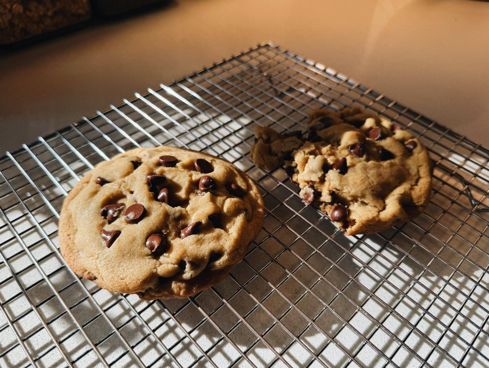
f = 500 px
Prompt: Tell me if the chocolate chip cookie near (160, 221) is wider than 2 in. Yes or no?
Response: Yes.

